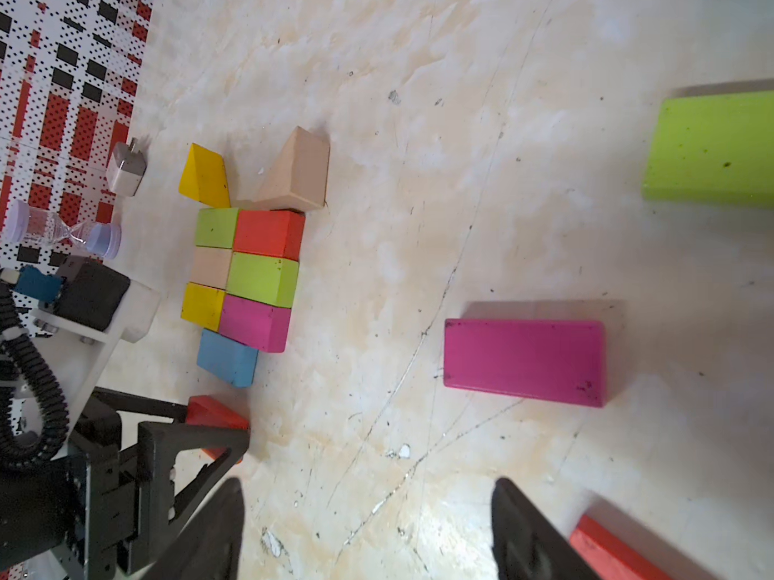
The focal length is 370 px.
### If the photo were cut vertically halfway between the blue brick @ (226, 358) and the magenta block @ (515, 358), would the blue brick @ (226, 358) be on the right or left piece?
Left.

### After a 180-degree roll of the camera about its lens axis, is the magenta block @ (515, 358) pictured to the right or left of the blue brick @ (226, 358)?
Left.

### Pulled directly away from the camera, would the blue brick @ (226, 358) lead the way ahead of the magenta block @ (515, 358)?
Yes.

